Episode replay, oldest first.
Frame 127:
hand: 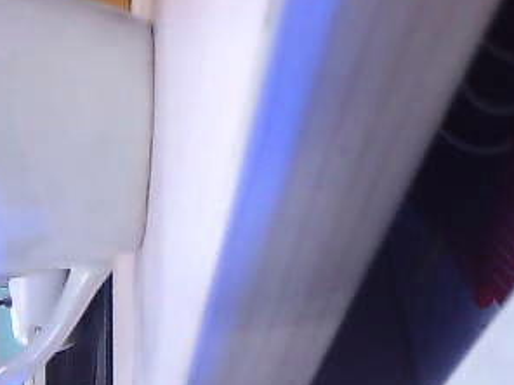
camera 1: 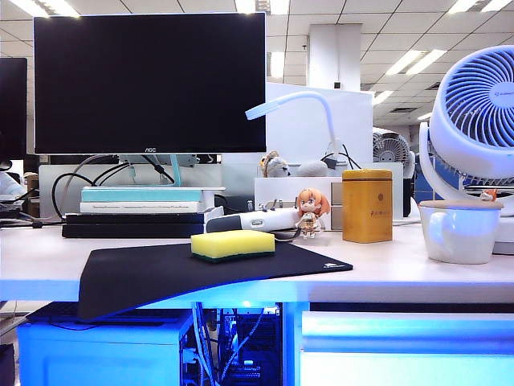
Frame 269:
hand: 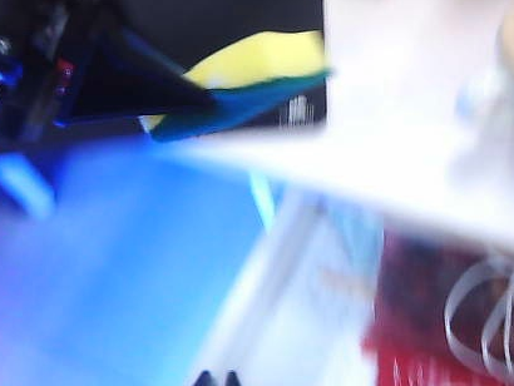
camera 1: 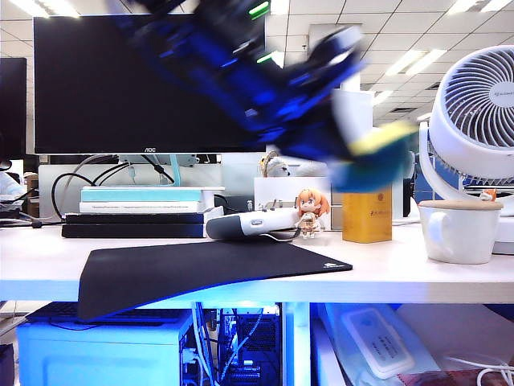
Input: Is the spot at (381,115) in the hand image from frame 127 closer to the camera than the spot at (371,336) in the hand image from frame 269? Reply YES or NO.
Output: YES
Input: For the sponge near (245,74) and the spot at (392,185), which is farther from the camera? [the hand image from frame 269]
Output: the spot at (392,185)
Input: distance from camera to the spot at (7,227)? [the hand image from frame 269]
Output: 141.3 centimetres
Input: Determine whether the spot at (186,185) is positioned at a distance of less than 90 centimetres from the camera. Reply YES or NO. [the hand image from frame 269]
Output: NO
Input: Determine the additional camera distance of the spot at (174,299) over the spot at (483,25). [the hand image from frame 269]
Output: 74.2 centimetres
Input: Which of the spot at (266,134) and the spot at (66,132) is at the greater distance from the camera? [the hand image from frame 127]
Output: the spot at (66,132)
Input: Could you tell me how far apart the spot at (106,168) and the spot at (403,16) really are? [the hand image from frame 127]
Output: 16.3 centimetres
